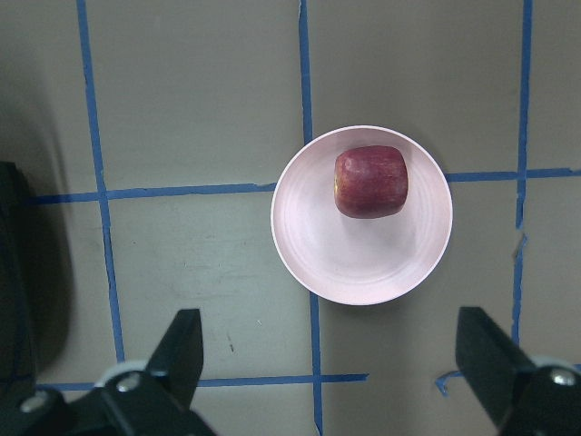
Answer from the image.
Where along the depth axis is the surface at 247,232, counting from the camera in cm? Round it. Leave out the unit. -> 49
Where in the image do you see the plate, and how far from the camera (in cm)? -> 363,269, 49 centimeters
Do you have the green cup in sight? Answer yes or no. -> No.
I need the actual distance from the surface at 221,378 to the surface at 266,351, not the on-screen one. In cm, please. Round it. Leave out the unit. -> 7
